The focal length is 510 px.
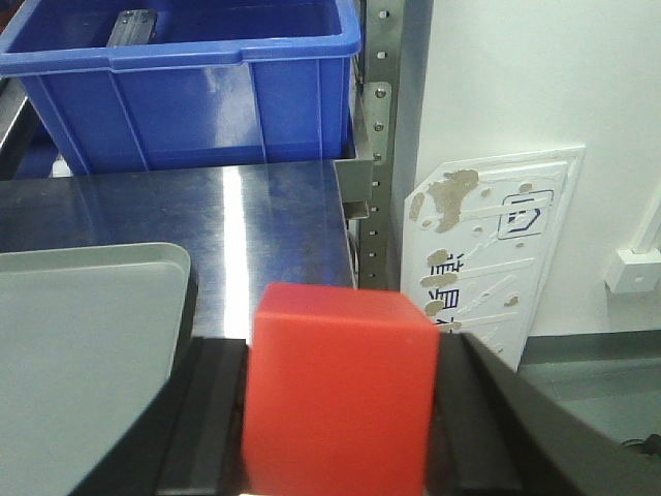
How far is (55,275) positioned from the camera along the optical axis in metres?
0.459

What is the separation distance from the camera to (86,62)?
0.472 metres

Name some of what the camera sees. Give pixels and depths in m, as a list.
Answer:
- red block (341, 389): 0.089 m
- blue tub (186, 83): 0.506 m

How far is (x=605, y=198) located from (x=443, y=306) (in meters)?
0.369

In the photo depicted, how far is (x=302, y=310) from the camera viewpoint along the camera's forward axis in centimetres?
9.1

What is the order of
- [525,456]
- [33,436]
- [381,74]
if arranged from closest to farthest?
[525,456]
[33,436]
[381,74]

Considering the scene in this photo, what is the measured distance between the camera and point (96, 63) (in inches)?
18.64

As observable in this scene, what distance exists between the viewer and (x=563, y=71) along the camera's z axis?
0.784 metres

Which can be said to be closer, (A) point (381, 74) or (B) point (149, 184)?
(B) point (149, 184)

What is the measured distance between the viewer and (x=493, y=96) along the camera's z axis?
2.613 feet

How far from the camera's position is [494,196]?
2.991 feet

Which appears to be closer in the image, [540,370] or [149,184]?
[149,184]

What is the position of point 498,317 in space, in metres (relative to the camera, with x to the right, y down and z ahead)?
(0.365, 0.191, 1.123)

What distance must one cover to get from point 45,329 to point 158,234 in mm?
127

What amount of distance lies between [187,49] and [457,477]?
475mm

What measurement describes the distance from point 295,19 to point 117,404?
636mm

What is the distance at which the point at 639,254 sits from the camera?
1.048m

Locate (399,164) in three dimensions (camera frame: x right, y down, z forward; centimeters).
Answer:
(11.9, -11.6, 89.5)
